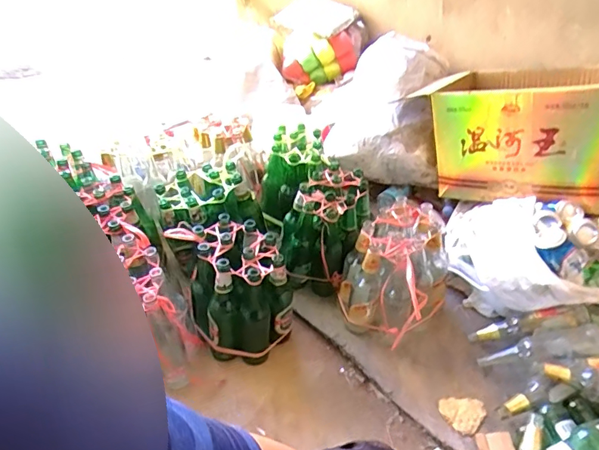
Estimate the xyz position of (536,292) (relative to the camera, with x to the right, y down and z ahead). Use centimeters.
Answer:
(51.5, 14.7, 100.5)

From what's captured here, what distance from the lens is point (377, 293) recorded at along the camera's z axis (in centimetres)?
100.9

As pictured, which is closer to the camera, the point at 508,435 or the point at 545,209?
the point at 508,435

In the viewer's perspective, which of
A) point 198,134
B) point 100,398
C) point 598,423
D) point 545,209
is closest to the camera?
point 100,398

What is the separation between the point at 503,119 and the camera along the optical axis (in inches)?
44.57

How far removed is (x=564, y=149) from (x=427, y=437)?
71.8 cm

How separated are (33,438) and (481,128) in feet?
3.821

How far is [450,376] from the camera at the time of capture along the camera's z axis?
101.1 cm

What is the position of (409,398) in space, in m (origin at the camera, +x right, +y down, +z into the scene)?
(0.233, 0.367, 0.977)

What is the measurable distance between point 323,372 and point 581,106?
822 millimetres

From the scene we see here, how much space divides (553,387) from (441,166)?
61.1cm

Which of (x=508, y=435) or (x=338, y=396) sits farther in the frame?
(x=338, y=396)

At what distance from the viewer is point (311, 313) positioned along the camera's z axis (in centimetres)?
114.5

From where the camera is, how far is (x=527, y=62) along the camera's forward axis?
145.9cm

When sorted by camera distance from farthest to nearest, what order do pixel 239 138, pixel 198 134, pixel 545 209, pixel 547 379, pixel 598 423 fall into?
1. pixel 198 134
2. pixel 239 138
3. pixel 545 209
4. pixel 547 379
5. pixel 598 423

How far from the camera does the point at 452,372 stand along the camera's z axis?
1.020 metres

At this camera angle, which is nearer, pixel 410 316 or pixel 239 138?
pixel 410 316

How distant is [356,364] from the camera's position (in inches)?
41.17

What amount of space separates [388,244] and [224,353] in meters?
0.431

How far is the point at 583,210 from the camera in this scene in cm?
110.0

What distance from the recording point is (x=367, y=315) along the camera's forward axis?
3.428 ft

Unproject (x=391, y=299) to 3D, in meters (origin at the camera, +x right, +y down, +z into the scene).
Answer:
(0.198, 0.160, 0.990)

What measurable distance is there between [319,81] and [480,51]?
589mm
